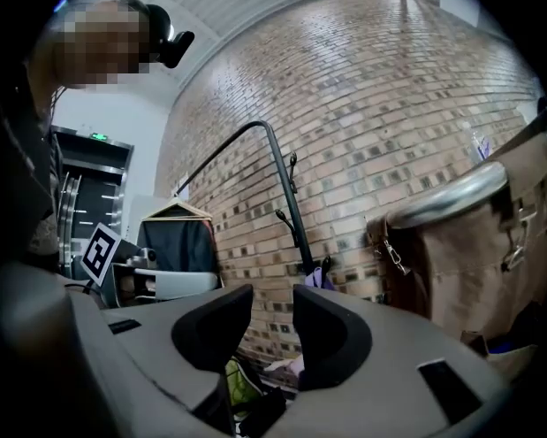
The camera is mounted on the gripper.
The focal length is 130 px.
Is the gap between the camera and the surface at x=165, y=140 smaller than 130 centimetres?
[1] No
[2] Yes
1
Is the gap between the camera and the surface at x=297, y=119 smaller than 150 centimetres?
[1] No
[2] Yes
2
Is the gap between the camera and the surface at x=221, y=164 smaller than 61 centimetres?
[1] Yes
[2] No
2
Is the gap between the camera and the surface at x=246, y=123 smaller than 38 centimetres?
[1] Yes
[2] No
2
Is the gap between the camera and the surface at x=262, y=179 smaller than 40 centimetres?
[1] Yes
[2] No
2
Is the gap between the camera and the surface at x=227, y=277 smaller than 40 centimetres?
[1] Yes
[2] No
2
